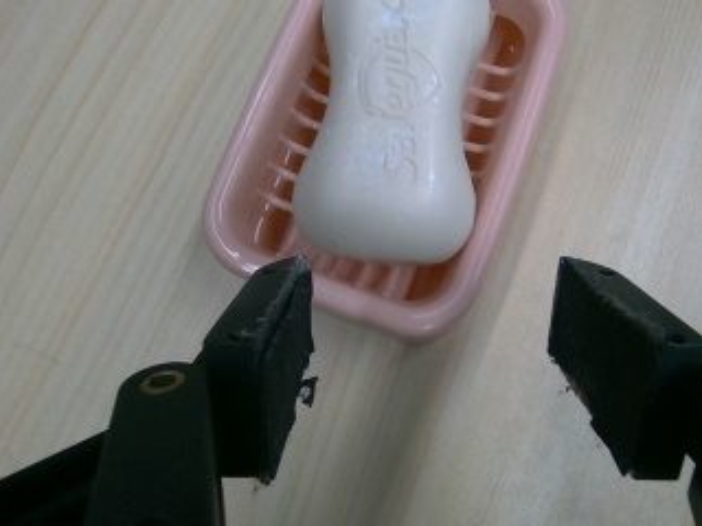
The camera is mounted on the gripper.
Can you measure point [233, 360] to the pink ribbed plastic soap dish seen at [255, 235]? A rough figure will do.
Somewhere around 9 cm.
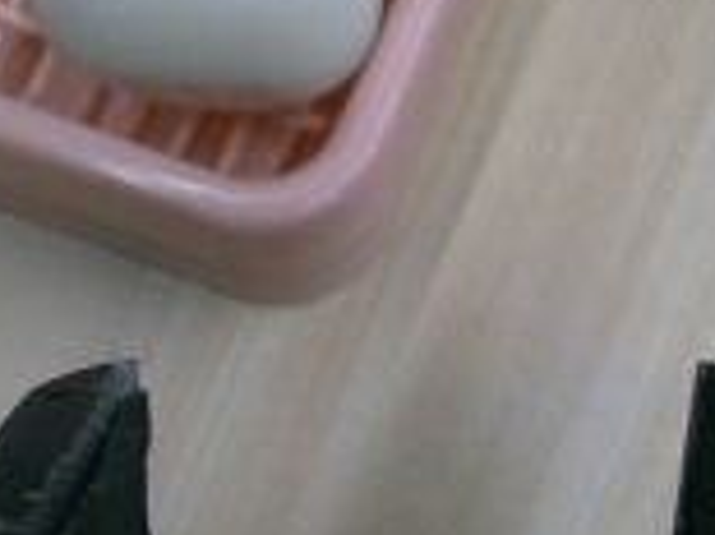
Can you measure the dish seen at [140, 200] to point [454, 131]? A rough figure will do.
Somewhere around 6 cm.
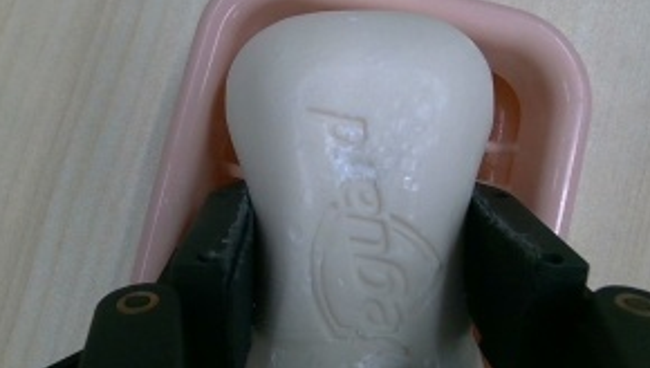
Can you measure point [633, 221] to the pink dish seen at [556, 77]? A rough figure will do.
Somewhere around 6 cm.
